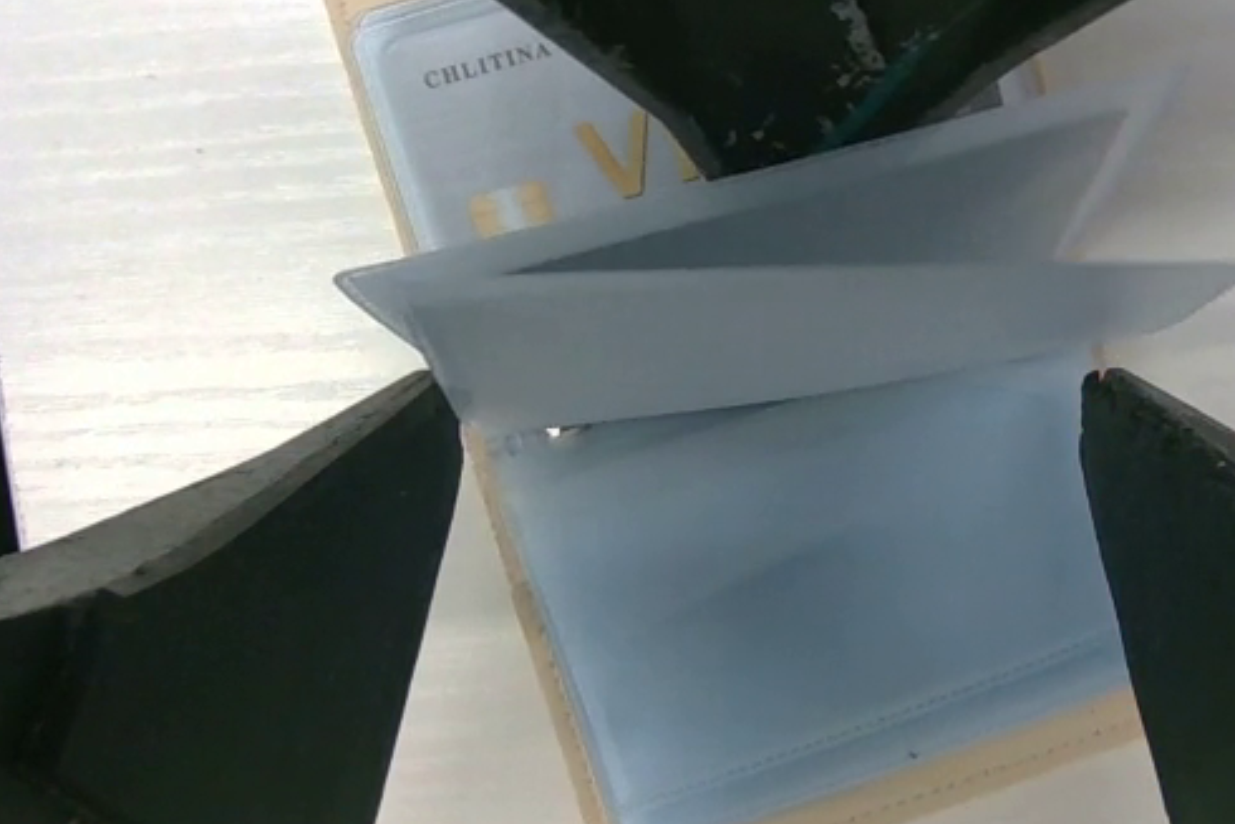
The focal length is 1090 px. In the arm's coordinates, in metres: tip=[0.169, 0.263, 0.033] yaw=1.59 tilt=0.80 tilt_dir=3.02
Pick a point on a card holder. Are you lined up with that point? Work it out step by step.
Card holder: at (757, 361)
Going straight down, the gripper lands at: (760, 378)
Gap right in the picture ≈ 0.000 m
Gap up in the picture ≈ 0.002 m
Picture right, in the arm's axes = (cos(yaw), sin(yaw)) = (cos(1.59), sin(1.59)) = (-0.019, 1.000)
Picture up, in the arm's axes = (-sin(yaw), cos(yaw)) = (-1.000, -0.019)
Move = gap right × picture right + gap up × picture up = 0.000 × (-0.019, 1.000) + 0.002 × (-1.000, -0.019) = (-0.002, 0.000) m
Goal = tip + move = (0.169, 0.263) + (-0.002, 0.000) = (0.167, 0.263) m
Length of the move = √((-0.002)² + 0.000²) = 0.002 m
Lined up (within 0.02 m)? 0.002 < 0.02, so yes
